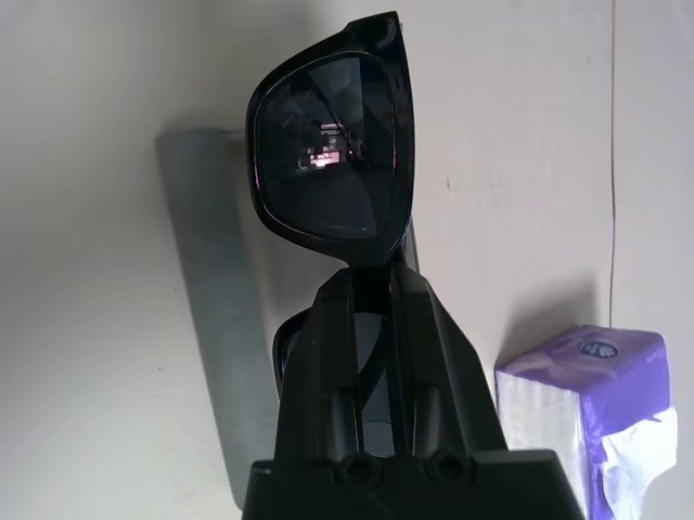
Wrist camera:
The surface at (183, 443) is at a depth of 17.1 centimetres.
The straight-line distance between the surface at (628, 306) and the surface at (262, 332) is 32.7 centimetres.
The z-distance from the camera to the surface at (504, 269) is 27.1 centimetres.
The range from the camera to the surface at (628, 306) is 35.8 centimetres.
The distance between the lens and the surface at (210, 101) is 16.7 centimetres.
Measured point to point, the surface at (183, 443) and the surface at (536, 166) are 26.3 centimetres apart.
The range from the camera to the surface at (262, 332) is 18.4 centimetres.
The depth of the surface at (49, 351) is 14.4 centimetres.
